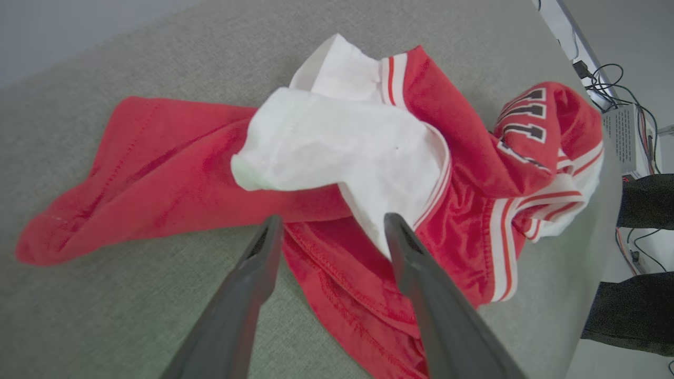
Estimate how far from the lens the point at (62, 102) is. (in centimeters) Maybe 14.5 centimeters.
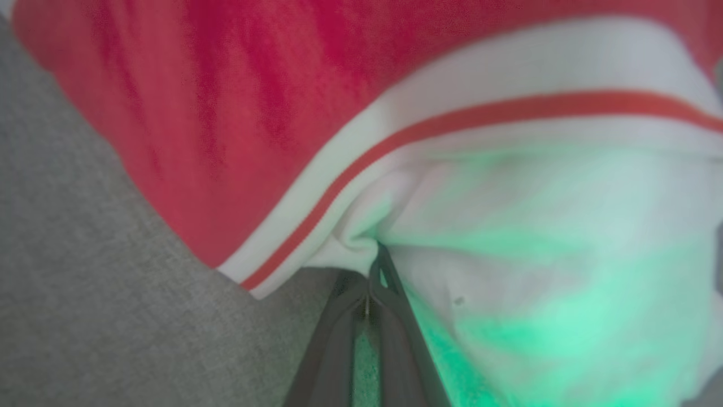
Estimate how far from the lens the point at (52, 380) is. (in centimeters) Maybe 7.3 centimeters.
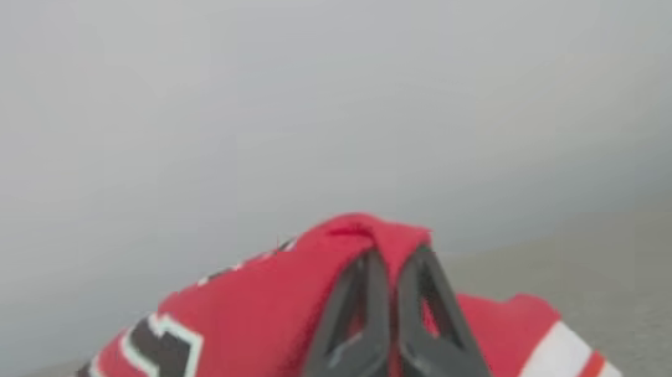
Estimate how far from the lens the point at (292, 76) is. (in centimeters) Maybe 46.2 centimeters.
